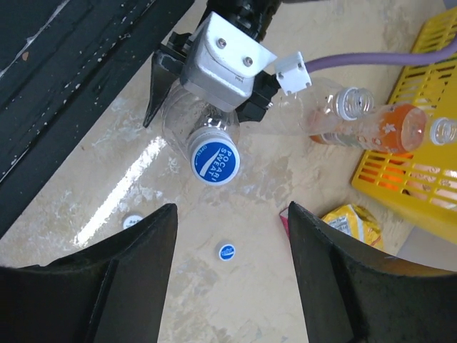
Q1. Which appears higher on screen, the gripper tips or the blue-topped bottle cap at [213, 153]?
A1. The blue-topped bottle cap at [213, 153]

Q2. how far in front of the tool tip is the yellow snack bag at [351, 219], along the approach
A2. 7.7 inches

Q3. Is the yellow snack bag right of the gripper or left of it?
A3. Right

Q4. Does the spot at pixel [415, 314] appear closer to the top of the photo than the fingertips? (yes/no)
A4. No

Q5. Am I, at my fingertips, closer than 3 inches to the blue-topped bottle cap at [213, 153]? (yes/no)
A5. Yes

